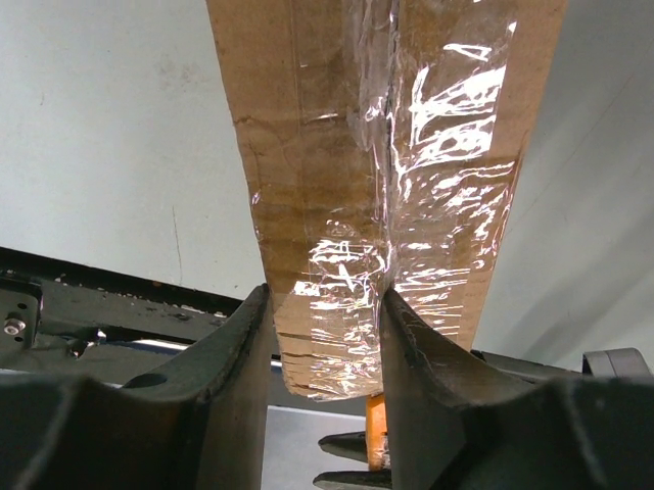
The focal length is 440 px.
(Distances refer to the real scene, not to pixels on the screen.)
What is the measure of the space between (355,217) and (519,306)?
1.223ft

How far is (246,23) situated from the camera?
0.094m

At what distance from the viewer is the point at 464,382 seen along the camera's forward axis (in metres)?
0.073

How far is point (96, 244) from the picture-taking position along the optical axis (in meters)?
0.321

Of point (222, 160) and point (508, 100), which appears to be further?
point (222, 160)

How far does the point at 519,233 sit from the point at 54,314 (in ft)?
1.282

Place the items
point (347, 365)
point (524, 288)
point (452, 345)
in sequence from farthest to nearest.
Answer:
point (524, 288)
point (347, 365)
point (452, 345)

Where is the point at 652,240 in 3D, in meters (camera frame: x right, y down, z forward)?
(0.307, -0.004, 0.404)

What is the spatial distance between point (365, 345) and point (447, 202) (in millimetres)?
66

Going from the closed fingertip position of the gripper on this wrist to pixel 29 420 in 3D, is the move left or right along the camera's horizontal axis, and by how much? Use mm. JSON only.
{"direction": "left", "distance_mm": 23}

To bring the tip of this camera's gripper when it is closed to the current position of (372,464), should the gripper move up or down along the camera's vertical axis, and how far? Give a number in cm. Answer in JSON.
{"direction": "down", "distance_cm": 10.7}

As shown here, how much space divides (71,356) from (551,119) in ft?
1.413

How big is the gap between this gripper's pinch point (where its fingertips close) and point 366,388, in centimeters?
5.6

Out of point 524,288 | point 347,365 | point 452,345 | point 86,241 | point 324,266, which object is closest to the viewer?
point 452,345

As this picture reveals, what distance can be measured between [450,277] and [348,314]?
0.118 ft

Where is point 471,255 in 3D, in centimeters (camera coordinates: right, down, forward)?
(4.5, 0.3, 13.6)

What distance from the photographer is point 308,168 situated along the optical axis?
115mm

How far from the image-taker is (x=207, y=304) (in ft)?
1.237

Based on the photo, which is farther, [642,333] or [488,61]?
[642,333]

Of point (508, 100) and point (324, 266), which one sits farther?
point (324, 266)

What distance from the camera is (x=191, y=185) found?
0.302 m

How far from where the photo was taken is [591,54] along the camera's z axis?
281 mm

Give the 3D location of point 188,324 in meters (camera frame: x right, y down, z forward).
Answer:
(-0.120, 0.069, 0.383)

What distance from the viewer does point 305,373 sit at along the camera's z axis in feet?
0.565

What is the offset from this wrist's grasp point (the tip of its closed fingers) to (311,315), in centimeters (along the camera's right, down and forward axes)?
(-0.6, 0.6, 0.0)

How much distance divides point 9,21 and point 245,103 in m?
0.206

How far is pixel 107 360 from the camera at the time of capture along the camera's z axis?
39.2 centimetres
